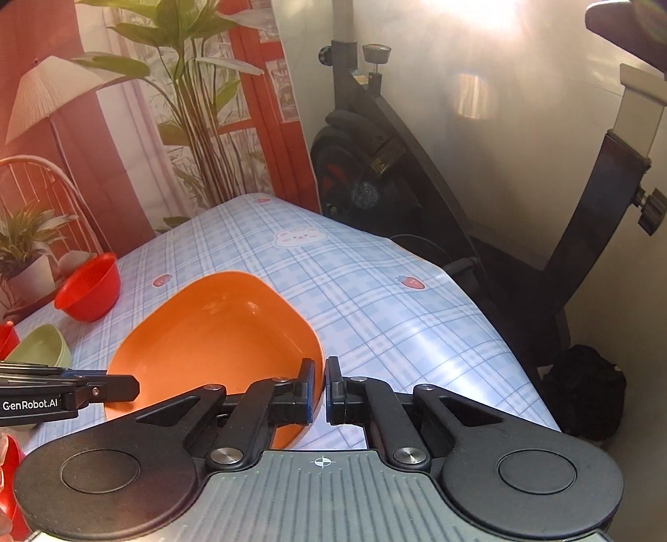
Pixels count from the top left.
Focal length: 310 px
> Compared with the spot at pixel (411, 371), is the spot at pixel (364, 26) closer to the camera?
No
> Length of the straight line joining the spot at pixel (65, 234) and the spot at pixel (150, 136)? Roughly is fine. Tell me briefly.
Approximately 28 centimeters.
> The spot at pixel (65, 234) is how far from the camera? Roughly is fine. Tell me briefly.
50 centimeters or so.
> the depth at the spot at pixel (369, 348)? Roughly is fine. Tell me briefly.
Maybe 24 centimeters.
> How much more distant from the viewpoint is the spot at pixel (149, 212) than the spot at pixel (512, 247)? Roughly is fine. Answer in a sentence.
That's about 13 centimeters.
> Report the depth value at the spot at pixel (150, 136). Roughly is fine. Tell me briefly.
50 centimeters.
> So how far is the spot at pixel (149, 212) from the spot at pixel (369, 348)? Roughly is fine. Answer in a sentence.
That's roughly 58 centimeters.
